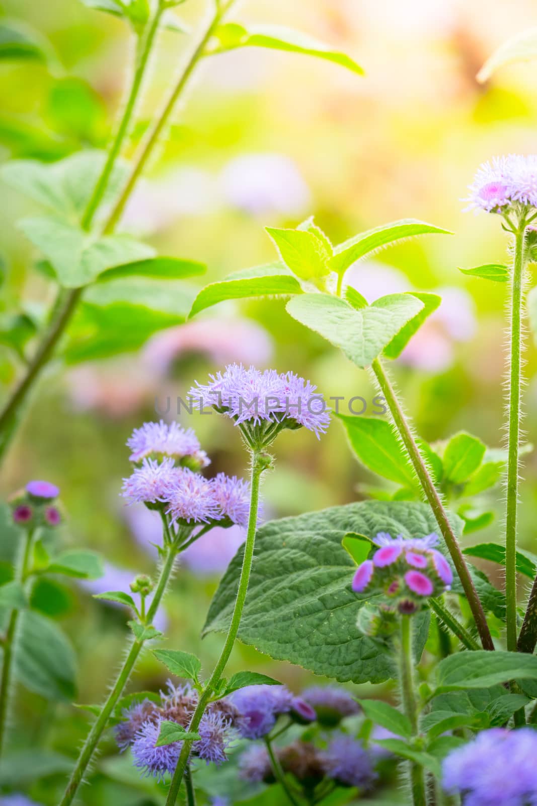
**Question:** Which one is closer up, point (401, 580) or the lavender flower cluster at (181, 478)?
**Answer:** In the comparison between point (401, 580) and the lavender flower cluster at (181, 478), the closer to the camera is point (401, 580).

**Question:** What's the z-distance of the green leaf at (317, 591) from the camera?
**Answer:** The green leaf at (317, 591) has a depth from the camera of 20cm.

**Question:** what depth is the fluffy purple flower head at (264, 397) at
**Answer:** Seen from the camera, the fluffy purple flower head at (264, 397) lies at a depth of 20cm.

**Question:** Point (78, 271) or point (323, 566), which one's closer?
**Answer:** Point (323, 566) and point (78, 271) differ in depth, and the closer of them is point (323, 566).

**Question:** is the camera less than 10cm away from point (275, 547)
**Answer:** no

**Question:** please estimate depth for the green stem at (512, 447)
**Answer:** Measured from the camera, the green stem at (512, 447) is 20cm away.

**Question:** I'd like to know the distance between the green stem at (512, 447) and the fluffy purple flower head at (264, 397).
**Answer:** Taking depth into account, the green stem at (512, 447) and the fluffy purple flower head at (264, 397) are 4cm apart.

